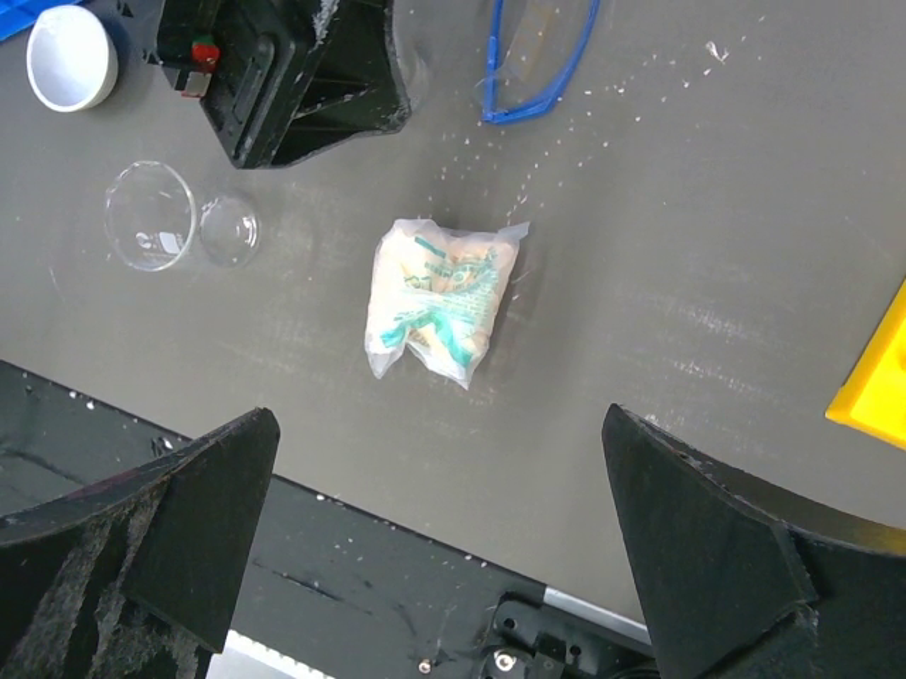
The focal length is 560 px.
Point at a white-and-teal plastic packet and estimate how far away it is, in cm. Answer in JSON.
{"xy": [439, 282], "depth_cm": 30.4}
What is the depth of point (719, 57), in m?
0.29
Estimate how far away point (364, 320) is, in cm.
34.3
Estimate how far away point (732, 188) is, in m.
0.29
